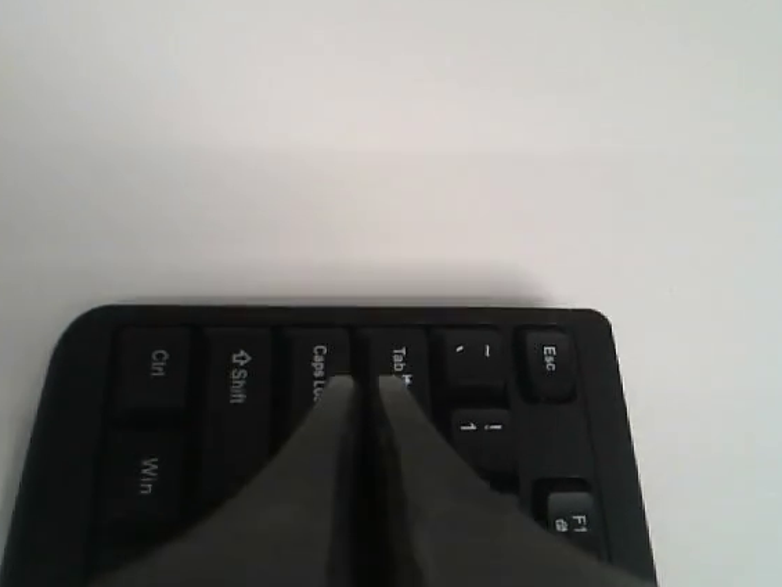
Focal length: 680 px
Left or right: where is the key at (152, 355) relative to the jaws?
left
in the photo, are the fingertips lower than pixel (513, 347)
yes
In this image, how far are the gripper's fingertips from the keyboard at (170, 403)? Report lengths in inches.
2.2 inches
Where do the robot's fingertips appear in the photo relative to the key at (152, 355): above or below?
below
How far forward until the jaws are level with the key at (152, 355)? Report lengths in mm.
44 millimetres
